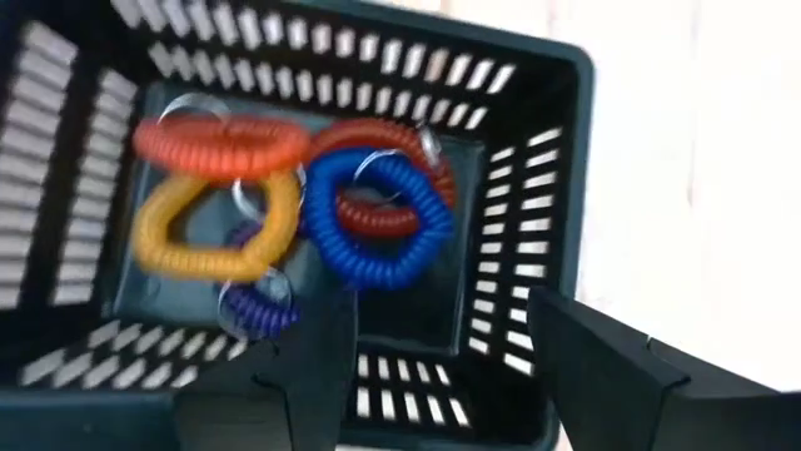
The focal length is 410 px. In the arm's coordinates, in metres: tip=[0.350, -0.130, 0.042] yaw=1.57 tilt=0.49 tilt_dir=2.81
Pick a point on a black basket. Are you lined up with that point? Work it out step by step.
Black basket: at (316, 62)
Where the gripper would land: (411, 292)
Gap right in the image ≈ -0.036 m
Gap up in the image ≈ 0.077 m
Image right, in the arm's axes = (cos(yaw), sin(yaw)) = (cos(1.57), sin(1.57)) = (0.001, 1.000)
Image up, in the arm's axes = (-sin(yaw), cos(yaw)) = (-1.000, 0.001)
Move = gap right · image right + gap up · image up = -0.036 · (0.001, 1.000) + 0.077 · (-1.000, 0.001) = (-0.077, -0.036) m
Target = tip + move = (0.350, -0.130) + (-0.077, -0.036) = (0.273, -0.166) m
Distance to move = √((-0.077)² + (-0.036)²) = 0.085 m
Lined up (within 0.02 m)? 0.085 ≥ 0.02, so no
